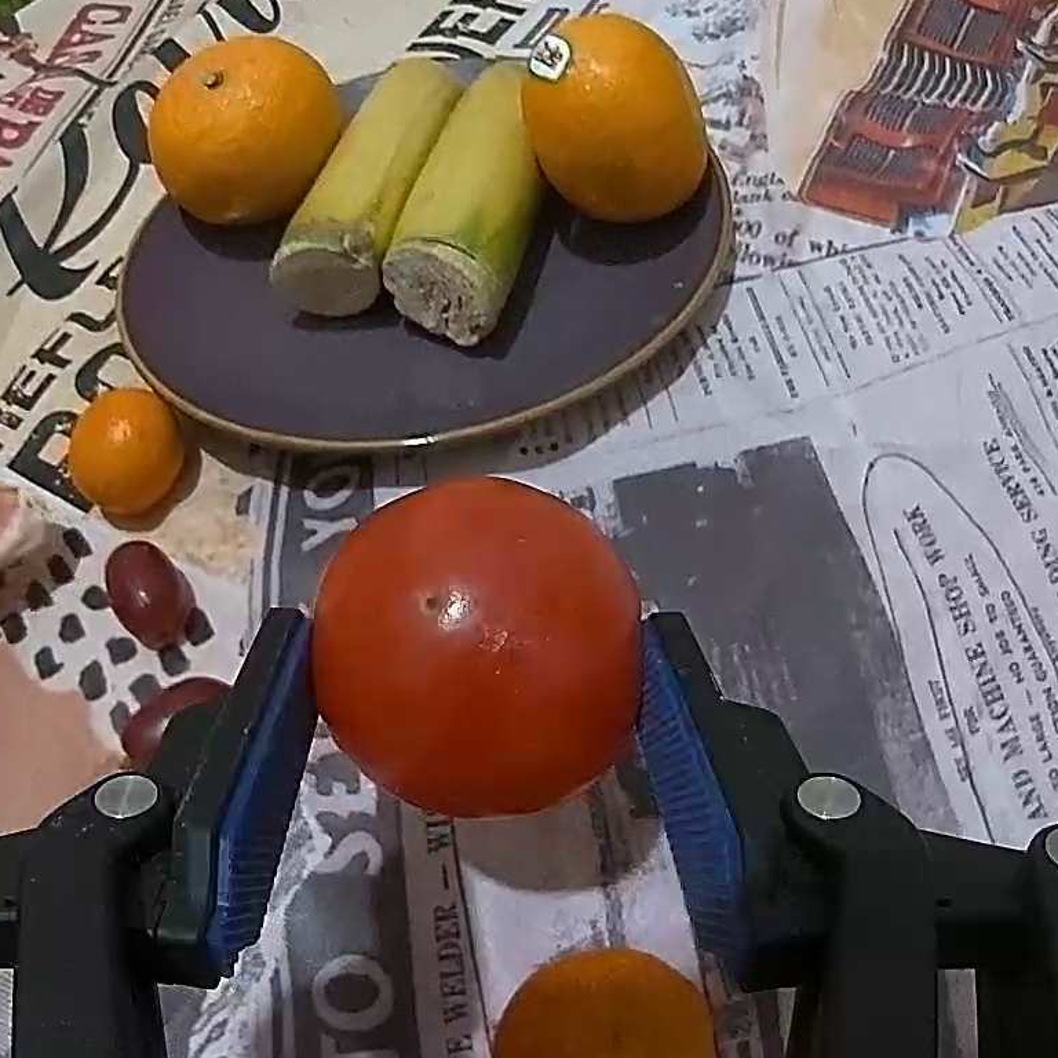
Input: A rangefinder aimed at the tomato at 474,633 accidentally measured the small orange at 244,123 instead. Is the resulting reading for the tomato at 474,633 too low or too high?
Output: too high
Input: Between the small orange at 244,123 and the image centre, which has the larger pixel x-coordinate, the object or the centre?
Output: the centre
